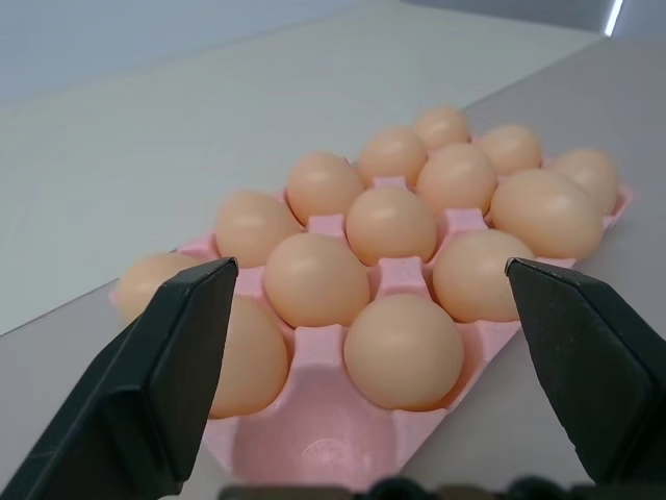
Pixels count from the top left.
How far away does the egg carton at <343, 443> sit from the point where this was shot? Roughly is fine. 14cm
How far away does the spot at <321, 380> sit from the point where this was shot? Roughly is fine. 14cm
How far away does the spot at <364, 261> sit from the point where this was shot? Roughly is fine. 18cm
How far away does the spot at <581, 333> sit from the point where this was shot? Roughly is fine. 7cm
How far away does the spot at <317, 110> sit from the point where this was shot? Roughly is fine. 39cm
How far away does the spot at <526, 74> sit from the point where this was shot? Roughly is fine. 43cm
